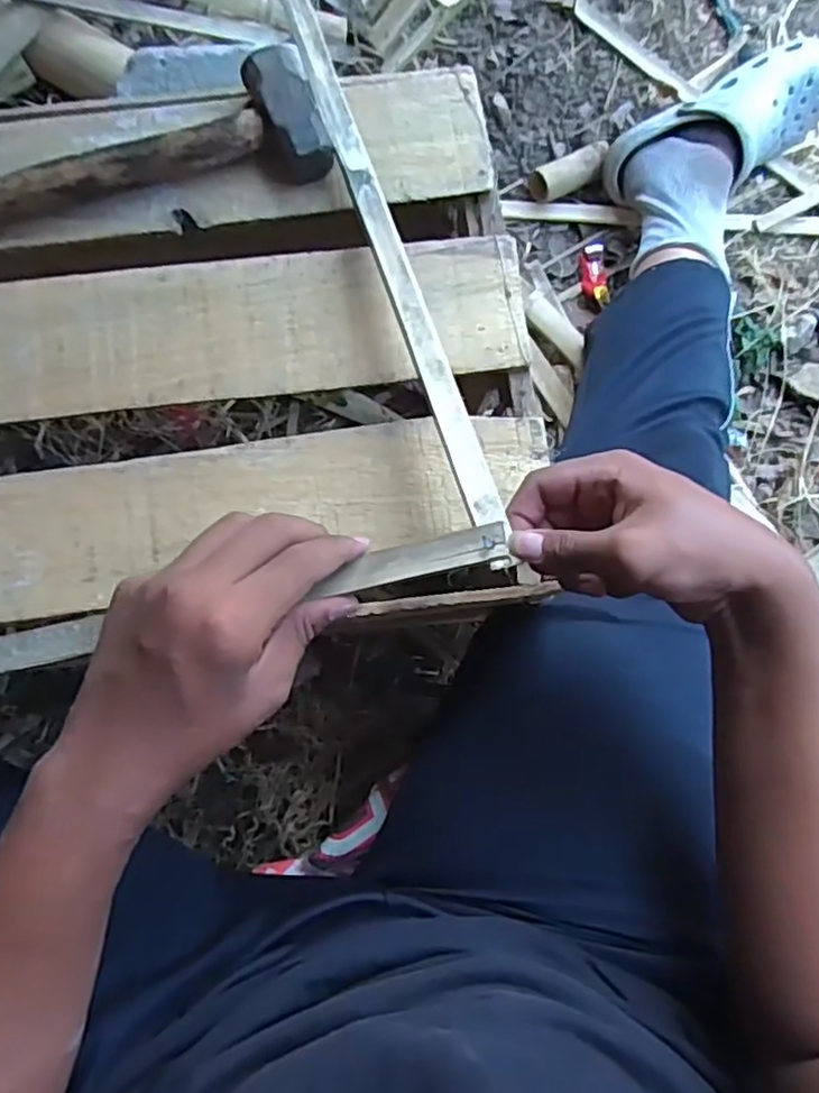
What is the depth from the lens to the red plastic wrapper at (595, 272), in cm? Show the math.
Edges: (592, 242), (598, 310)
True size across the view: about 8.2 cm
Size in pixels = sqrt((598 - 592)^2 + (310 - 242)^2) = 68 px
Focal length: about 720 px
Distance from the camera = focal length * true size / size in pixels = 720 * 8.2 / 68 = 86.8 cm
